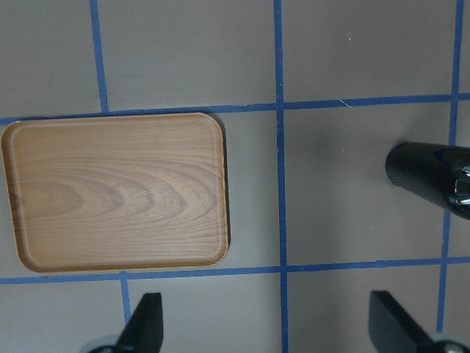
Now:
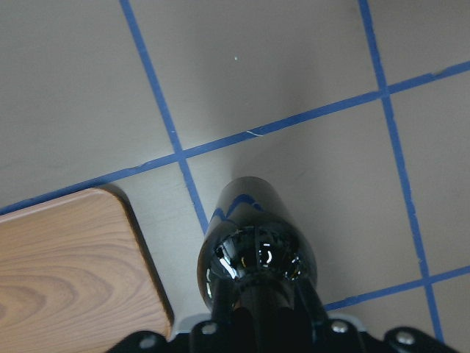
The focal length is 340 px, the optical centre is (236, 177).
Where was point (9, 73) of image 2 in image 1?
out of view
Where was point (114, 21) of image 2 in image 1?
out of view
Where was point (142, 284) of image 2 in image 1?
[212, 207]
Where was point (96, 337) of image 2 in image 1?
[157, 245]
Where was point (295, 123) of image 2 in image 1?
[379, 105]
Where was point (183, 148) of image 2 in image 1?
[284, 100]
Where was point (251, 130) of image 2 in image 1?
[343, 100]
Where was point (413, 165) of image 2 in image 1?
hidden
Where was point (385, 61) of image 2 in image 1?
[462, 75]
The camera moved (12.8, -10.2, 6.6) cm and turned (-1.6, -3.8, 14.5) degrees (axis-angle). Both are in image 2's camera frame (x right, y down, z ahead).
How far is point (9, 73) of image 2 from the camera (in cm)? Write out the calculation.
Match in image 1: out of view, so can't triangulate
Depth by eye ≈ 38.3 cm
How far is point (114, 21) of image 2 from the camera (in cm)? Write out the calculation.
Match in image 1: out of view, so can't triangulate
Depth by eye ≈ 37.0 cm
